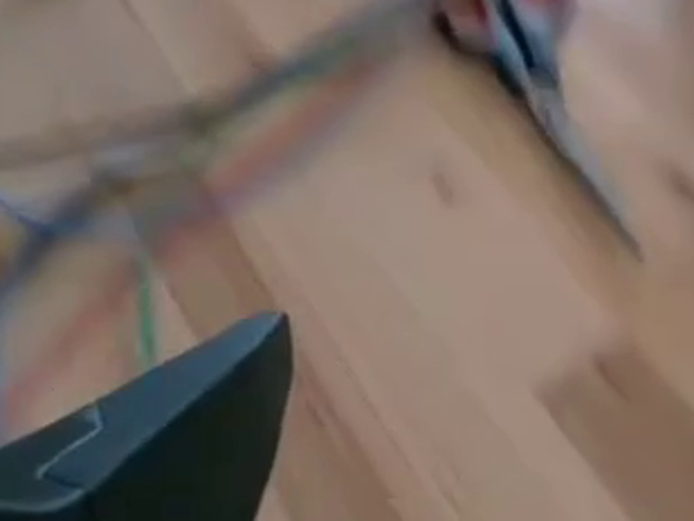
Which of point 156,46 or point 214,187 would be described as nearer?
point 214,187

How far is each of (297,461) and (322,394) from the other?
23 millimetres

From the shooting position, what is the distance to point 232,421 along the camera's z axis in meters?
0.087

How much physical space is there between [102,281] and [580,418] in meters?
0.171

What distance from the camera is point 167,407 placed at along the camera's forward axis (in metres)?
0.076

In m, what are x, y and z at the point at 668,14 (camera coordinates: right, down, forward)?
(0.168, -0.129, 0.356)

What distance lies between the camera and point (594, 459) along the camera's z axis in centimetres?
22.8

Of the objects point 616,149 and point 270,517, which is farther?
point 616,149

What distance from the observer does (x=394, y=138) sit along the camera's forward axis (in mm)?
307

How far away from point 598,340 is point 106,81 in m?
0.230

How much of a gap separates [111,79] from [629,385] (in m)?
0.246

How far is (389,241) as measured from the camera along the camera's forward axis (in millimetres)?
277

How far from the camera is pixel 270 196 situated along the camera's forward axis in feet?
0.950

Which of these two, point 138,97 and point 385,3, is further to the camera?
point 385,3

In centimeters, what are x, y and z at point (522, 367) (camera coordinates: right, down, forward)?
(6.1, 3.6, 24.7)

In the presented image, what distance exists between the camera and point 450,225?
0.281 meters

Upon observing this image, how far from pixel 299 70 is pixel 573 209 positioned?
0.138 m

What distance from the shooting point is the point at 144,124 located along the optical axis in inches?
12.26

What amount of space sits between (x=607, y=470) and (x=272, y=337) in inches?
6.62

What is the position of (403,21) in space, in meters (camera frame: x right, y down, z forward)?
(0.028, -0.117, 0.351)

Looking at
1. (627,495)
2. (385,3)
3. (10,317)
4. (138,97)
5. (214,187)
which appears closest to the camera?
(627,495)

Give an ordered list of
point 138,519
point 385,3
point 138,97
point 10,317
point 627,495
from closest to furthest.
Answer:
point 138,519
point 627,495
point 10,317
point 138,97
point 385,3

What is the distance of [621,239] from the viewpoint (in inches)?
10.90
